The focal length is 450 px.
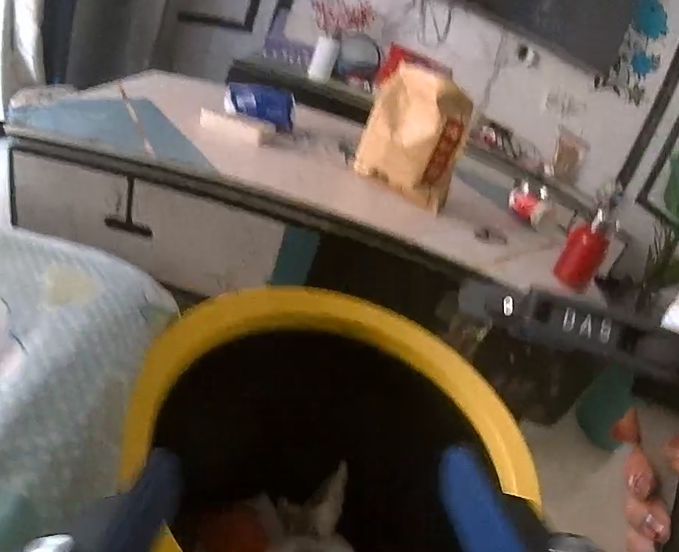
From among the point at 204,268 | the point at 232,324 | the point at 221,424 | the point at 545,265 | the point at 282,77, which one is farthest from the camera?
the point at 282,77

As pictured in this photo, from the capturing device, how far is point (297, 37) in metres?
2.05

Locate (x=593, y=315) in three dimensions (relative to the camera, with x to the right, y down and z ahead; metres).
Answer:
(0.095, 0.011, 0.150)

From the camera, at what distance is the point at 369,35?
1979 millimetres

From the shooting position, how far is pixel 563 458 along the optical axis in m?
1.07

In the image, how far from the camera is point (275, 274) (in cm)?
78.2

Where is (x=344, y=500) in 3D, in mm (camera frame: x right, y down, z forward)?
(7, 212, 393)

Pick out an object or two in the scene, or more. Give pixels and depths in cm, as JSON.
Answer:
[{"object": "red flask", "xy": [582, 249], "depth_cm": 79.8}, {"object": "orange wrapper", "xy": [240, 547], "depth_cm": 32.3}, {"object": "brown paper bag", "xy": [413, 135], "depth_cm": 79.8}, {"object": "yellow-rimmed bin", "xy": [160, 363], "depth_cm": 24.3}, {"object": "low cabinet", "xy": [174, 172], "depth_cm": 69.8}]

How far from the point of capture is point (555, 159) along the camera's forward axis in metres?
2.07

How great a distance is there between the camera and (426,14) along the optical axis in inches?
74.33

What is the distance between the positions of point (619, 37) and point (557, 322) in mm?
2303

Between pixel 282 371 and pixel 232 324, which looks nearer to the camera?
pixel 232 324

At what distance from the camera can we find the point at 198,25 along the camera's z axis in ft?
6.72

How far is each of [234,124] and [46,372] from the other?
0.80 m

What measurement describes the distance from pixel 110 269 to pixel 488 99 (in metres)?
2.19

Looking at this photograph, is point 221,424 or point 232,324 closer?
point 232,324

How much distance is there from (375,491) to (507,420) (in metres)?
0.15

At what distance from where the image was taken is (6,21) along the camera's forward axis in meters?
1.20
